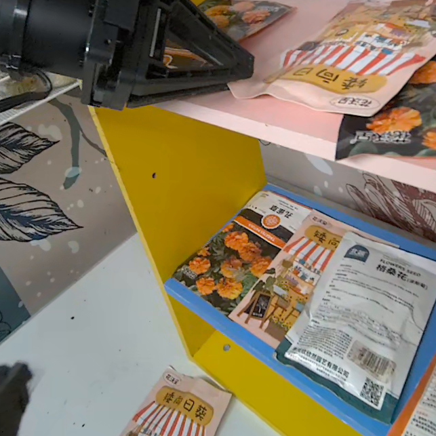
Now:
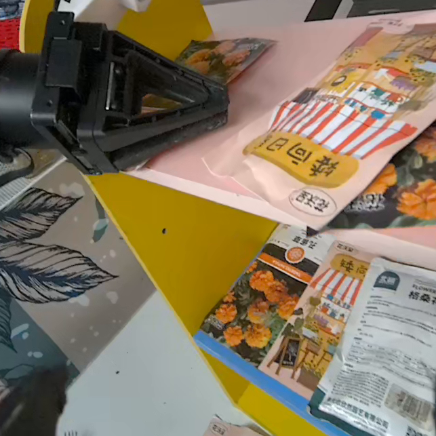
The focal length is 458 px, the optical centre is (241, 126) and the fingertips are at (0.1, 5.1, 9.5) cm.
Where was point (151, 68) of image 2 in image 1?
[187, 20]
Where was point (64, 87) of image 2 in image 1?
[121, 28]
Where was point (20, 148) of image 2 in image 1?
[39, 69]
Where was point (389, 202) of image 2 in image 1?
[415, 138]
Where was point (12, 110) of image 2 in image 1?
[48, 31]
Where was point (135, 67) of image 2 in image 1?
[172, 16]
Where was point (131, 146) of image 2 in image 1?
[157, 94]
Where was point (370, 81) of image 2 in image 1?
[373, 31]
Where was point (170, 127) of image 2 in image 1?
[198, 84]
